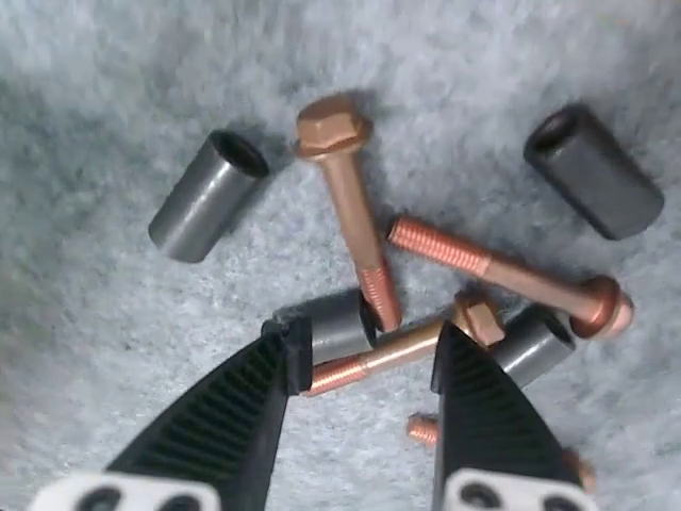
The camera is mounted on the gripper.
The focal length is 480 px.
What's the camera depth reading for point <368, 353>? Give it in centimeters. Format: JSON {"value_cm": 16.1}
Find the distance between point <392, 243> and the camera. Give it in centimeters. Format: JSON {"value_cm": 13.9}
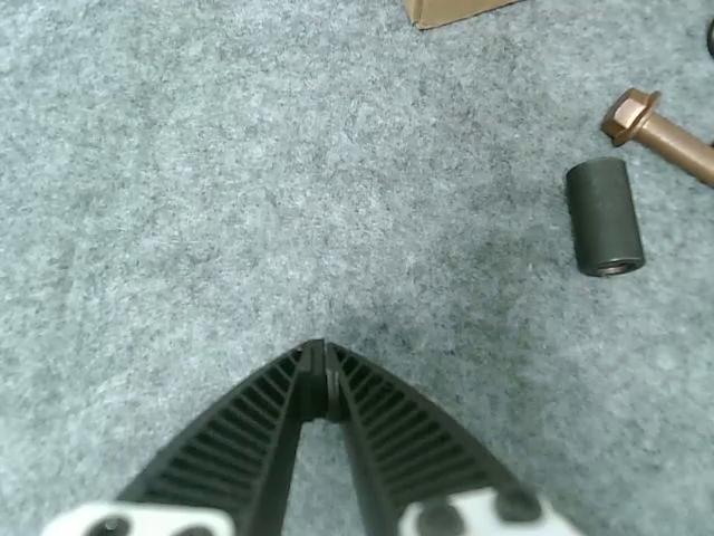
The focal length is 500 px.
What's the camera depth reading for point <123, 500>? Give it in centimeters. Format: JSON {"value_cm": 7.6}
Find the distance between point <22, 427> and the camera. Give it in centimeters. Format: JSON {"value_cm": 15.0}
